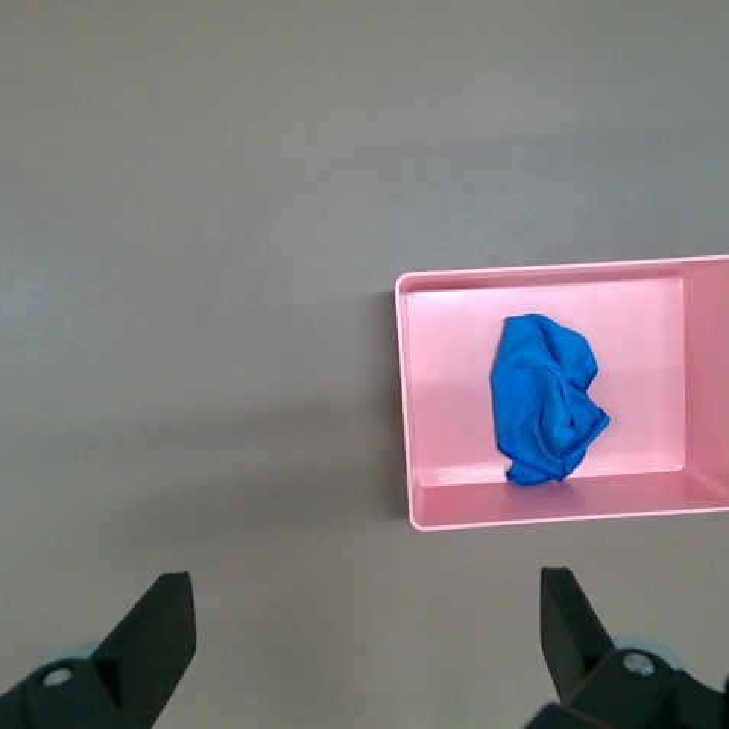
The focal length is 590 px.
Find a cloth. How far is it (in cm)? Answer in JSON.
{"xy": [547, 398], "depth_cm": 59.5}
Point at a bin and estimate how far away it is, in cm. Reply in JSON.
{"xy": [717, 381], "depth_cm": 57.1}
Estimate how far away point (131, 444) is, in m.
0.63
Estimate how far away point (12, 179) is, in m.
0.60
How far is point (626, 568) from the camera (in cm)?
65.1
